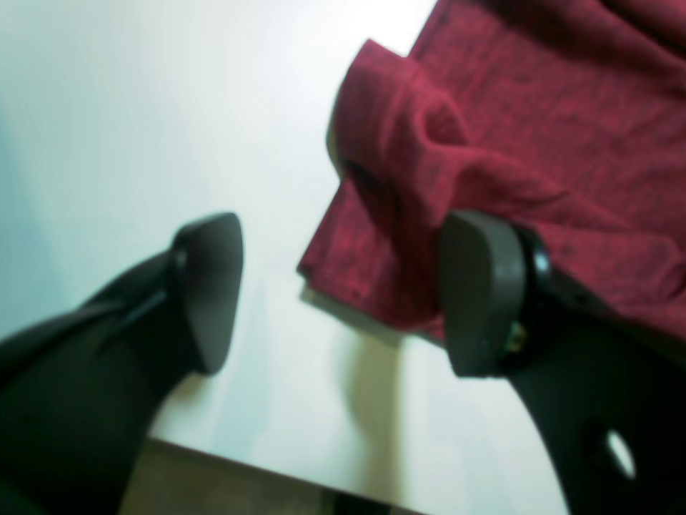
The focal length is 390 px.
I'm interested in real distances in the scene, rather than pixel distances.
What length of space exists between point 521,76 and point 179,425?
0.183m

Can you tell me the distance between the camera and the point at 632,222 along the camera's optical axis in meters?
0.159

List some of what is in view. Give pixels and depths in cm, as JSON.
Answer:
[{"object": "table", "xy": [95, 106], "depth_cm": 13.1}, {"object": "t-shirt", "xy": [595, 143], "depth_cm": 15.5}]

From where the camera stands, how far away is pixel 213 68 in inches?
5.30

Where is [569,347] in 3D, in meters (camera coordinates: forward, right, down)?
(0.069, 0.041, 0.016)

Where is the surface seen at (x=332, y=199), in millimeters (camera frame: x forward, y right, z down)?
(143, -4, -21)

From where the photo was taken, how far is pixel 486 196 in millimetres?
146

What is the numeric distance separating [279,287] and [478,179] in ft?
0.270

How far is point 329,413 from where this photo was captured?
0.485 ft

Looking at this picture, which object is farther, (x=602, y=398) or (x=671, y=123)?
(x=671, y=123)

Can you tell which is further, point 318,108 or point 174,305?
point 318,108

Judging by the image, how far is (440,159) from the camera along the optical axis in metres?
0.122

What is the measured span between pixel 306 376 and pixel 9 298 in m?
0.105

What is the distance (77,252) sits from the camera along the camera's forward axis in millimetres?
133

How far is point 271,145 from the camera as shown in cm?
13.9

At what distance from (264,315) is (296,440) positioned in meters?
0.050

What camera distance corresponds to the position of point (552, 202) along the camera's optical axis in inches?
5.96
